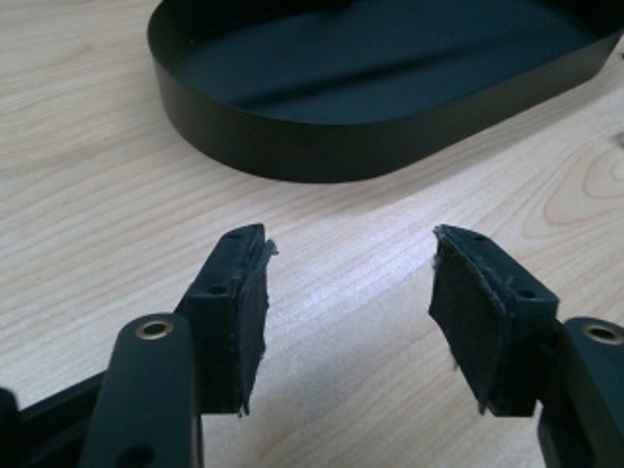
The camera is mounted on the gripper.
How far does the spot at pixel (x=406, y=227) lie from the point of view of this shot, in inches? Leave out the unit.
6.5
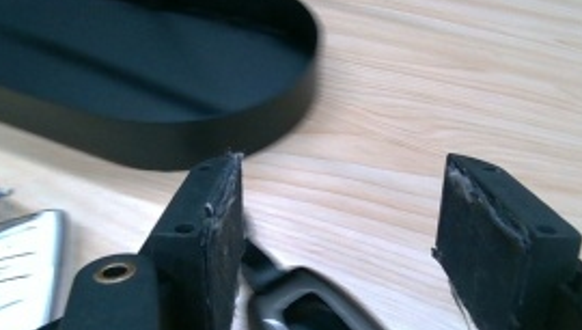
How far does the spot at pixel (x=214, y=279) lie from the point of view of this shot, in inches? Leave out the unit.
3.0
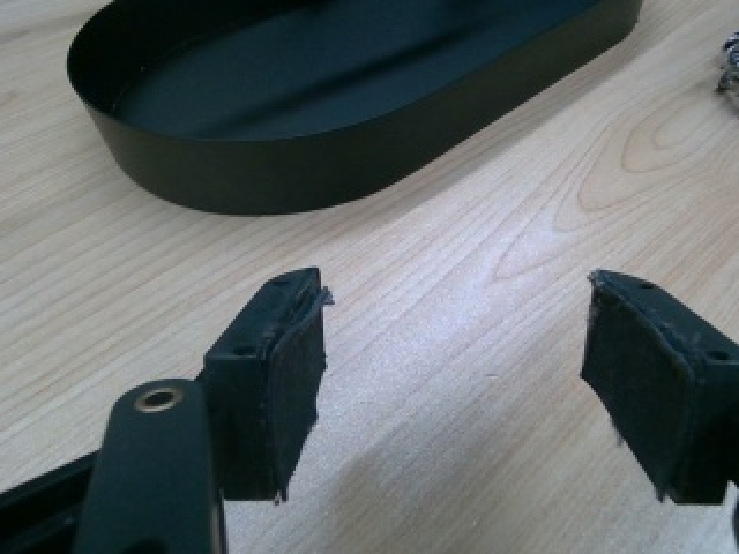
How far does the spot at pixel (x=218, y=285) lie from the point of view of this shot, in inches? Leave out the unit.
6.2
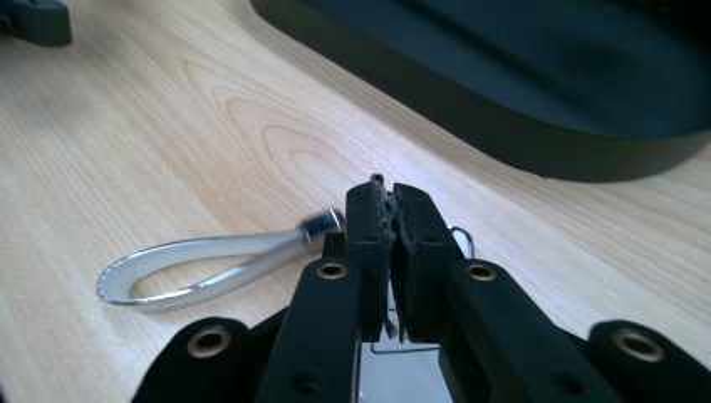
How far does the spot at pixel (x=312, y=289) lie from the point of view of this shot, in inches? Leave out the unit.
2.6
